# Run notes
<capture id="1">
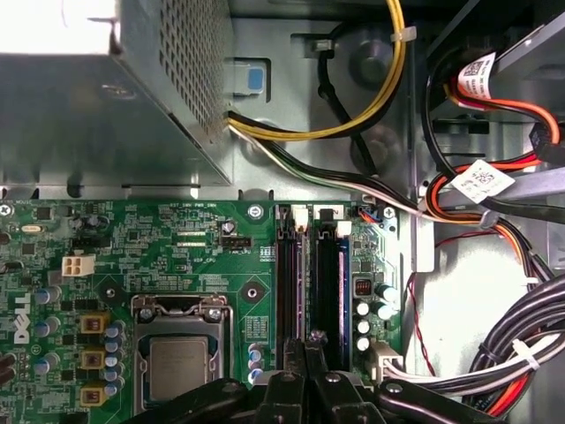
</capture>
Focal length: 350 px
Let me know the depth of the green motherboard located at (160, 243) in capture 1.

Approx. 18.7 cm

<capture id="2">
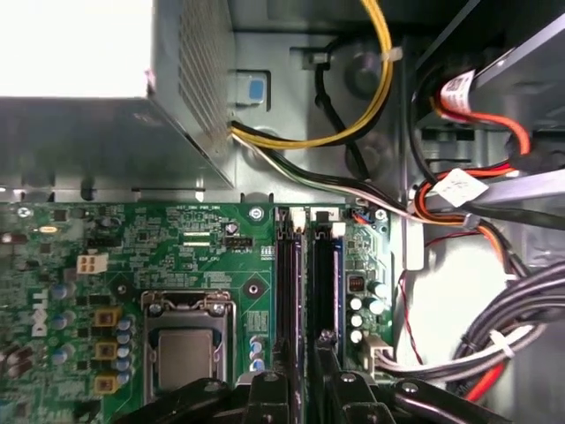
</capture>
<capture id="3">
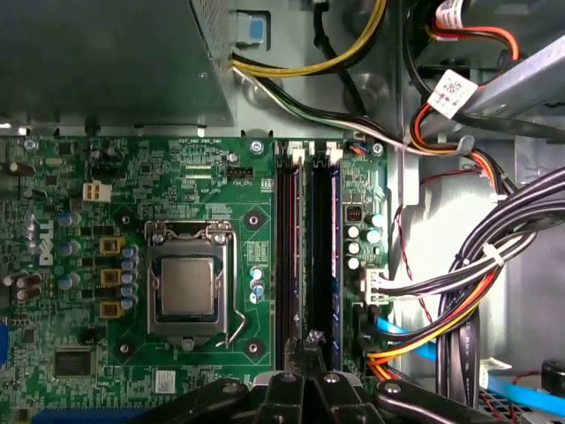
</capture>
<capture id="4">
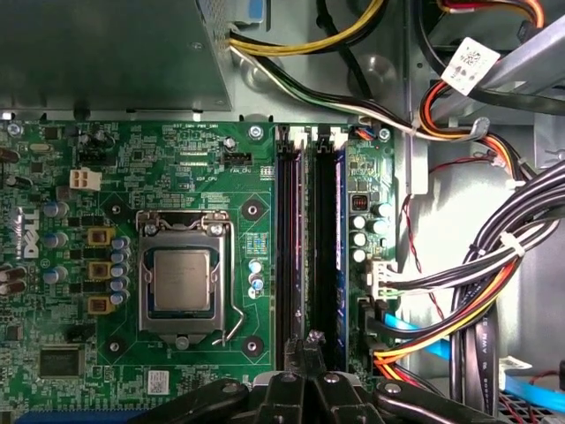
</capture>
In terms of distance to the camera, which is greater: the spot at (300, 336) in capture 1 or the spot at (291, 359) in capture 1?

The spot at (300, 336) in capture 1

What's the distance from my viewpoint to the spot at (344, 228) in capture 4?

Approx. 17.3 cm

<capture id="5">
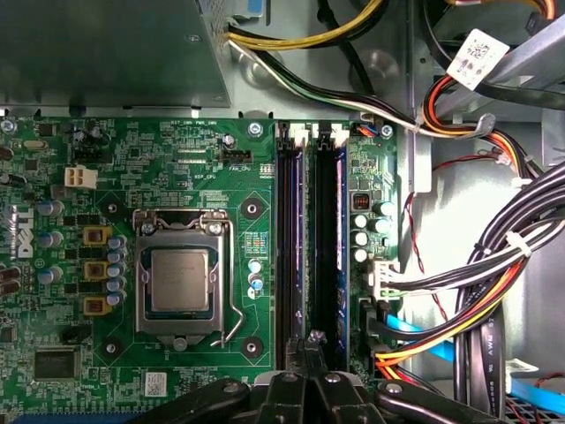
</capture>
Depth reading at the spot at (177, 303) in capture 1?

Approx. 18.2 cm

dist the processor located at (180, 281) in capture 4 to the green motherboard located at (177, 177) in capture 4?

Approx. 5.7 cm

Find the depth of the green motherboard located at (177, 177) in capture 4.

Approx. 19.4 cm

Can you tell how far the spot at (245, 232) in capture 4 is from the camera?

Approx. 19.4 cm

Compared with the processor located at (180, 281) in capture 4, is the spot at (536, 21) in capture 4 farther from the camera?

Nope

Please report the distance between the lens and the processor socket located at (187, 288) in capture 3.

Approx. 19.9 cm

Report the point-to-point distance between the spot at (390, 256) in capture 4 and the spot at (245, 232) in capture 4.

Approx. 8.1 cm

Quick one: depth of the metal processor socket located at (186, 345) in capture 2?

Approx. 19.4 cm

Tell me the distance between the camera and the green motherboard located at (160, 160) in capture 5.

Approx. 19.0 cm

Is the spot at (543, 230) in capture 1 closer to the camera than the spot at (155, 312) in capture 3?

Yep

